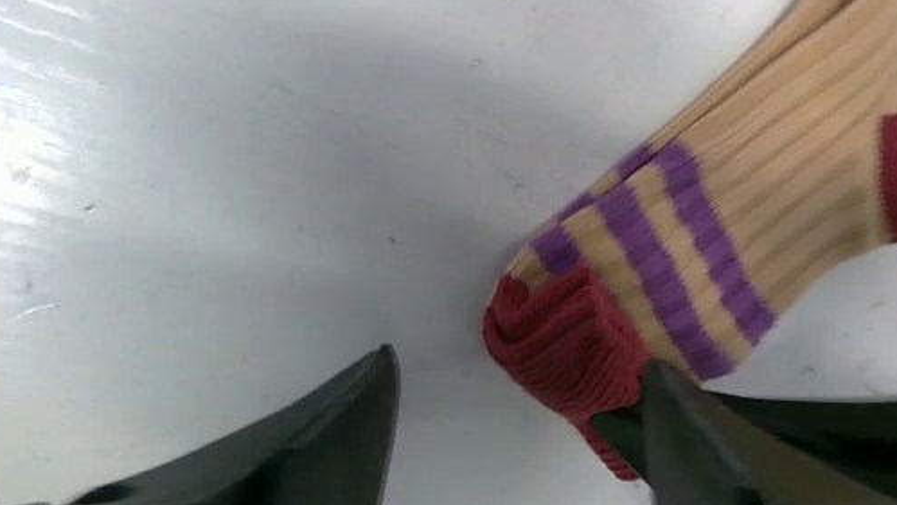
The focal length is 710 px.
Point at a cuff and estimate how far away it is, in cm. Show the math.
Pixel: (559, 345)
Edges: (545, 403), (628, 321)
Size in pixels = sqrt((628 - 545)^2 + (403 - 321)^2) = 117 px
Actual size: about 3.2 cm
Distance = focal length * actual size / size in pixels = 710 * 3.2 / 117 = 19.4 cm
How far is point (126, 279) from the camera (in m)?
0.155
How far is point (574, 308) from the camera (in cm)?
17.9
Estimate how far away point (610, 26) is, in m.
0.182
